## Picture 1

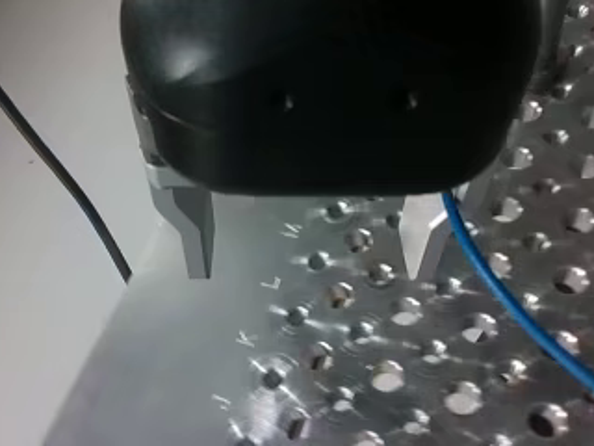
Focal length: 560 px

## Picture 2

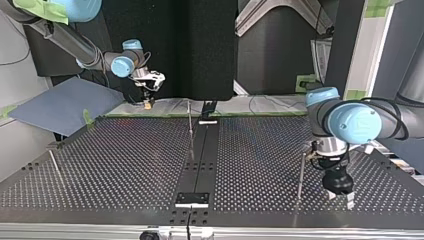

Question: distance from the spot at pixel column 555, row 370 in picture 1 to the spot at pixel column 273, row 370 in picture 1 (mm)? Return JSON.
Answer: {"estimate_mm": 75}

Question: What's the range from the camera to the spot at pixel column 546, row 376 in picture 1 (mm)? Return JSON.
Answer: {"estimate_mm": 148}

